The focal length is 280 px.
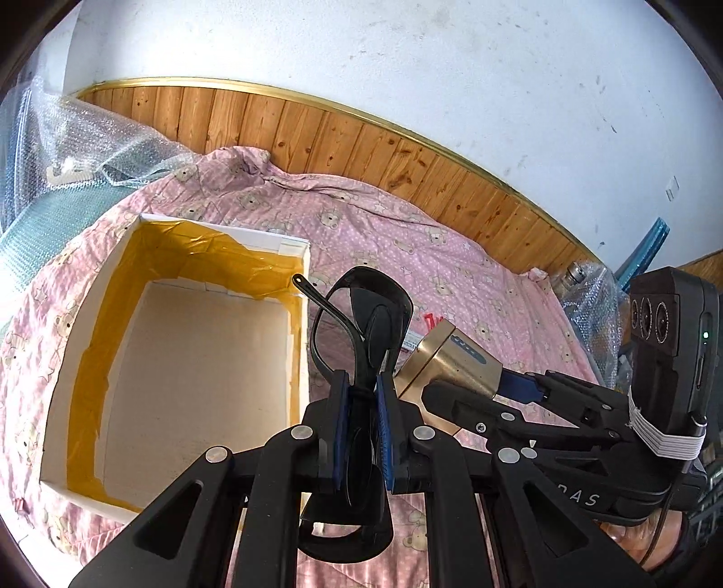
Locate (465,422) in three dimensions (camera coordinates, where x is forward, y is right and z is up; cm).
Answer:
(11.9, 5.0, -5.6)

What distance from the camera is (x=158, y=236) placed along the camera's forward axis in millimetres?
265

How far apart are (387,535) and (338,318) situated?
0.100 m

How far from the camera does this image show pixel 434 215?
0.689 m

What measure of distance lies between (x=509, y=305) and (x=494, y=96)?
528mm

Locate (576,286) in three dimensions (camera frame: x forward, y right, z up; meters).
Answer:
(0.689, 0.685, 0.062)

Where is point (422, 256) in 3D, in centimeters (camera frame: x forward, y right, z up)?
(61.1, 13.6, 11.3)

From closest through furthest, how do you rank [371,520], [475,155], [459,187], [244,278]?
[371,520]
[244,278]
[475,155]
[459,187]

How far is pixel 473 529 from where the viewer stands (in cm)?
4.1

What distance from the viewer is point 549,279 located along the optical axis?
767 mm

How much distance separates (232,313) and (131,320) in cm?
14.4

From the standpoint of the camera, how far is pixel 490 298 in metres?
0.641

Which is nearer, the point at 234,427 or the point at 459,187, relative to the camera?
the point at 234,427

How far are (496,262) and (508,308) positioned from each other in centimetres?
20.7

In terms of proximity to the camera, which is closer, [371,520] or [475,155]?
[371,520]

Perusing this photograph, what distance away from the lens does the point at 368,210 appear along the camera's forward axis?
634 mm

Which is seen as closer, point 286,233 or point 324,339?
point 324,339

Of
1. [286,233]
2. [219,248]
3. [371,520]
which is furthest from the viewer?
[286,233]

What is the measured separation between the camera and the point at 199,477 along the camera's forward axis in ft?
0.178

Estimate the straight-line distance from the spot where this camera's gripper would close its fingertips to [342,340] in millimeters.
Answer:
22

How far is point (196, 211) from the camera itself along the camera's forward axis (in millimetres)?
417

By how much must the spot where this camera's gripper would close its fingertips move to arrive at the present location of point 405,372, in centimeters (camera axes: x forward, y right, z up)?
(2.0, 2.4, -0.2)

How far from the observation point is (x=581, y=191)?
57.9cm

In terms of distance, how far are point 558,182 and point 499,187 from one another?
0.660ft

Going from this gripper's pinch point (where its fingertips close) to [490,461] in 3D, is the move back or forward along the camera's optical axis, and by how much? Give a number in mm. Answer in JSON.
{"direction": "back", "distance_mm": 64}

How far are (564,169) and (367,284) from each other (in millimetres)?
773

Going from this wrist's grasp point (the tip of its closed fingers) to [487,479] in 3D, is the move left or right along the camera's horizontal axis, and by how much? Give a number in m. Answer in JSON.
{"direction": "right", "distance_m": 0.036}
